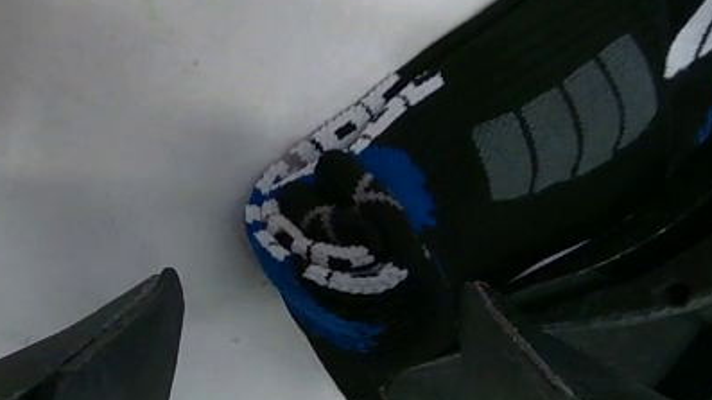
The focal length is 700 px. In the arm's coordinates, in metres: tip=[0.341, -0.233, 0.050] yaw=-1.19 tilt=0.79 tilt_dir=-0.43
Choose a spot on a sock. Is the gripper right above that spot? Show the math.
Sock: pixel (526, 130)
Spot straight below the gripper: (266, 256)
Gap right in the picture: about 0.081 m
Gap up in the picture: about 0.020 m
Picture right, in the arm's axes = (cos(yaw), sin(yaw)) = (cos(-1.19), sin(-1.19)) = (0.372, -0.928)
Picture up, in the arm's axes = (-sin(yaw), cos(yaw)) = (0.928, 0.372)
Move = gap right * picture right + gap up * picture up = 0.081 * (0.372, -0.928) + 0.020 * (0.928, 0.372) = (0.049, -0.068) m
Goal = tip + move = (0.341, -0.233) + (0.049, -0.068) = (0.390, -0.301) m
Length of the move = sqrt(0.049^2 + (-0.068)^2) = 0.084 m
Lined up (within 0.02 m)? 0.084 >= 0.02, so no
